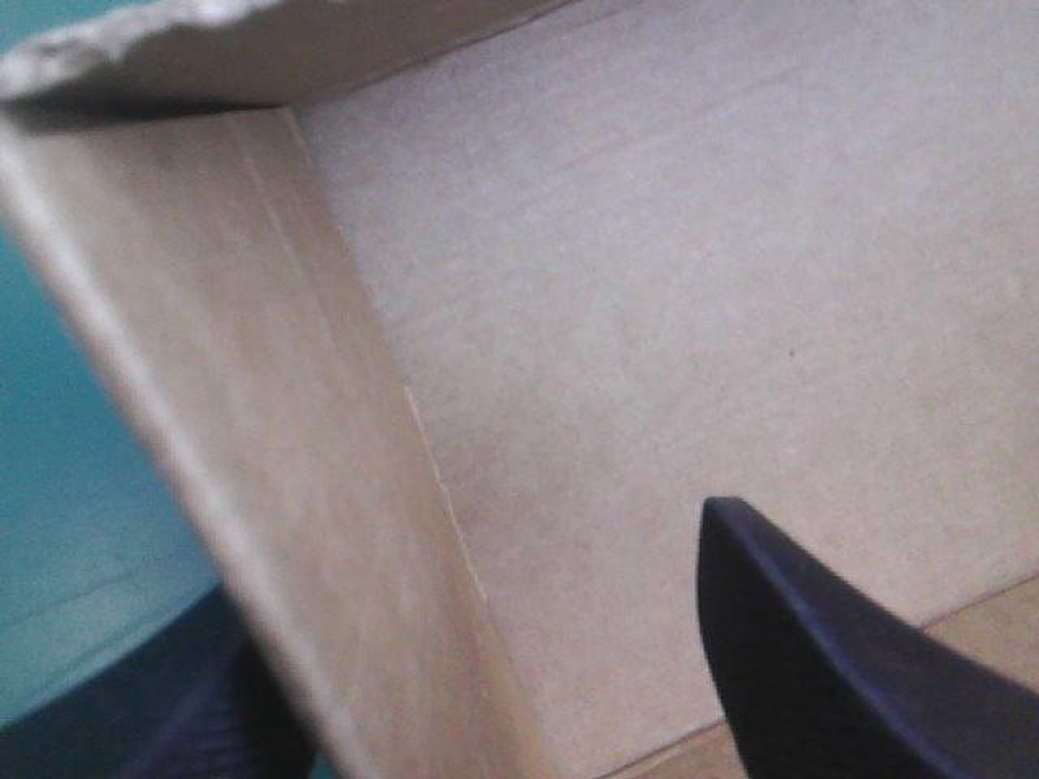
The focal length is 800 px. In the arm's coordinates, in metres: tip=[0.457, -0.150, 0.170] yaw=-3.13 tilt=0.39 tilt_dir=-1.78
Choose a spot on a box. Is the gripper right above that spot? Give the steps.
Box: at (448, 291)
Where the gripper would land: (490, 483)
Error right in the picture ≈ -0.009 m
Error up in the picture ≈ 0.048 m
Picture right, in the arm's axes = (cos(yaw), sin(yaw)) = (cos(-3.13), sin(-3.13)) = (-1.000, -0.012)
Picture up, in the arm's axes = (-sin(yaw), cos(yaw)) = (0.012, -1.000)
Move = error right × picture right + error up × picture up = -0.009 × (-1.000, -0.012) + 0.048 × (0.012, -1.000) = (0.010, -0.048) m
New position = tip + move = (0.457, -0.150) + (0.010, -0.048) = (0.467, -0.198) m
Length of the move = √(0.010² + (-0.048)²) = 0.049 m
Lined up (within 0.02 m)? 0.049 ≥ 0.02, so no
